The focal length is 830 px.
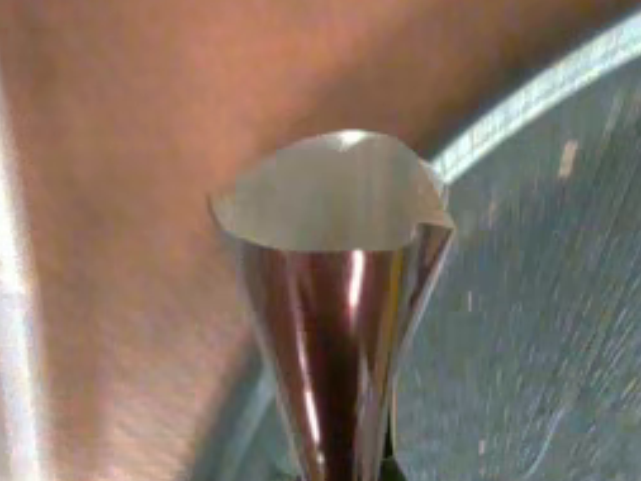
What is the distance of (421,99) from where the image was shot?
6.19 inches

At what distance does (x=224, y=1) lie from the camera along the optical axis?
0.165 metres

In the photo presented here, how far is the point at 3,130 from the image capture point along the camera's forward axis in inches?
7.06

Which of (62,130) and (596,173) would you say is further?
(62,130)

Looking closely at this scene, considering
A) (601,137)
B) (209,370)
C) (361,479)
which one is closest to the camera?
(361,479)

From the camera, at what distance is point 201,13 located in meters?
0.166

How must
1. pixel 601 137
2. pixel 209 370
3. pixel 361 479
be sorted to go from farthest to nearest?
pixel 209 370
pixel 601 137
pixel 361 479

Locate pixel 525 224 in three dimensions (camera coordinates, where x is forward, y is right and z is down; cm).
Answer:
(15.2, 3.8, -0.3)

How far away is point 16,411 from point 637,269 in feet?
0.437

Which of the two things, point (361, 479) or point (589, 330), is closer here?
point (361, 479)

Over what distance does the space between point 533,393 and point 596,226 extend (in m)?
0.034

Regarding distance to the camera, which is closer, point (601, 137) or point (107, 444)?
point (601, 137)

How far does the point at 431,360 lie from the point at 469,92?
0.052m

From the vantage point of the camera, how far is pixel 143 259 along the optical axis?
175mm

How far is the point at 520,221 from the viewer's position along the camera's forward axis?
153 millimetres

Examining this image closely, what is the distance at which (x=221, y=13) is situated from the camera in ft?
0.541

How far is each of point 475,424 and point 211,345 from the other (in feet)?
0.183

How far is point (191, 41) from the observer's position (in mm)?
167

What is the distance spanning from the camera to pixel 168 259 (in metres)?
0.174

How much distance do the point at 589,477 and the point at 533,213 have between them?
0.052 meters

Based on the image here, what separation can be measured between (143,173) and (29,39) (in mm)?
38

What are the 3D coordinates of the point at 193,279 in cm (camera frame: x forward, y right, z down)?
(17.3, -2.6, 0.8)

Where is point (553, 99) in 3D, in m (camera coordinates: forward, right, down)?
(0.145, 0.042, -0.025)
